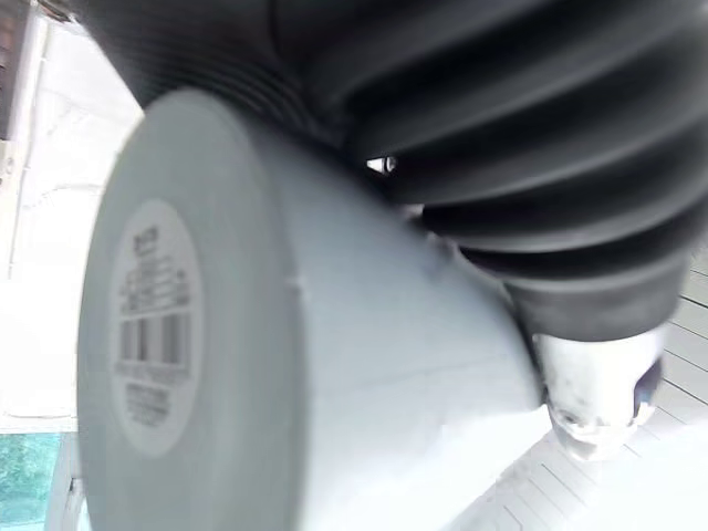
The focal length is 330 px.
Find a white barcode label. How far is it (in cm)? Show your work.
Position in the image: (156, 281)
Endpoints: (156, 200), (156, 455)
Span in pixels = 455 - 200 = 255 px
Physical span ≈ 5.3 cm
Distance = focal length * physical span / span in pixels = 330 * 5.3 / 255 = 6.9 cm
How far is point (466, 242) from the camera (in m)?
0.067
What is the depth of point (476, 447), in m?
0.074
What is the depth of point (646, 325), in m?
0.069
